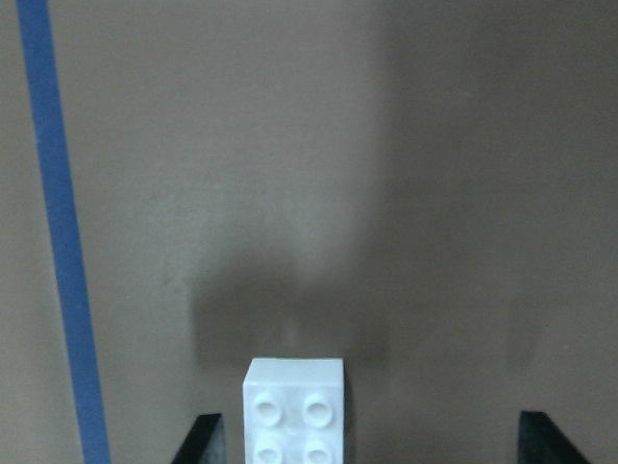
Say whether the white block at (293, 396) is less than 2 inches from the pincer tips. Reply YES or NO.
YES.
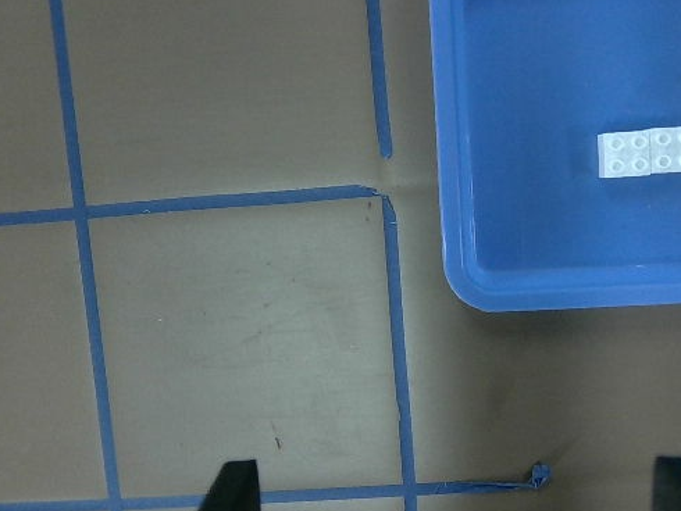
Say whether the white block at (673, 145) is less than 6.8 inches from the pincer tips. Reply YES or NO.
NO.
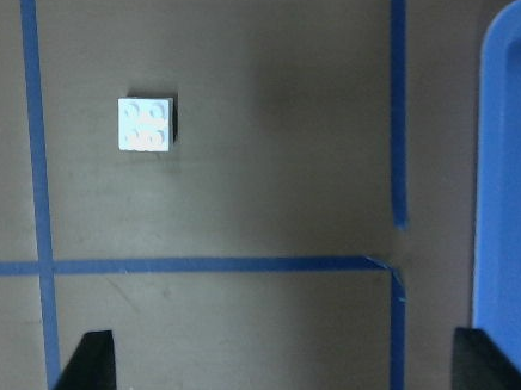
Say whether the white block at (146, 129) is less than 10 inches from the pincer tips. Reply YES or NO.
YES.
